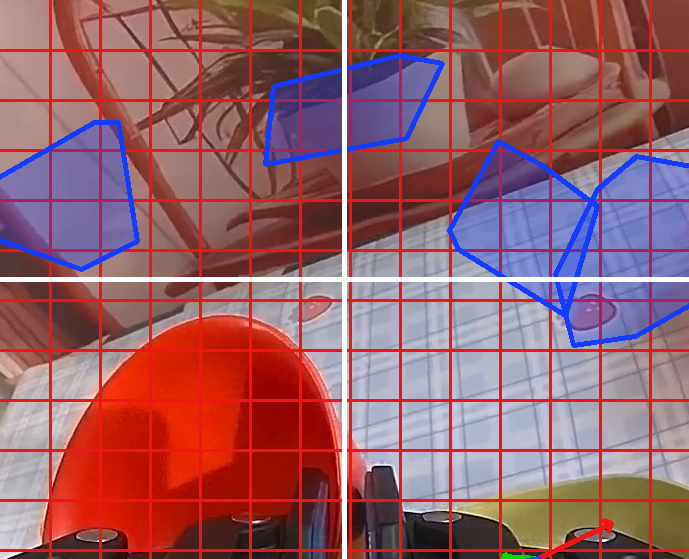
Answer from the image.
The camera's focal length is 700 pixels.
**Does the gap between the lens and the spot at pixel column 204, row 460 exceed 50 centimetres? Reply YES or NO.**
NO

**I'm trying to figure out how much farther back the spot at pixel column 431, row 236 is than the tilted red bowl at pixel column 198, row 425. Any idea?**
25.8 centimetres

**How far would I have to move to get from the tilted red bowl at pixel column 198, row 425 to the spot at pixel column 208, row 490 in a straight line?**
1.8 centimetres

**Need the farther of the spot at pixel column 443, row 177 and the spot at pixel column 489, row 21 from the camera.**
the spot at pixel column 443, row 177

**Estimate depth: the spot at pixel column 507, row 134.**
52.4 centimetres

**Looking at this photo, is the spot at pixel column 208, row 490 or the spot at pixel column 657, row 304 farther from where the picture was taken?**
the spot at pixel column 657, row 304

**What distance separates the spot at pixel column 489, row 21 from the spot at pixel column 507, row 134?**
9.2 centimetres

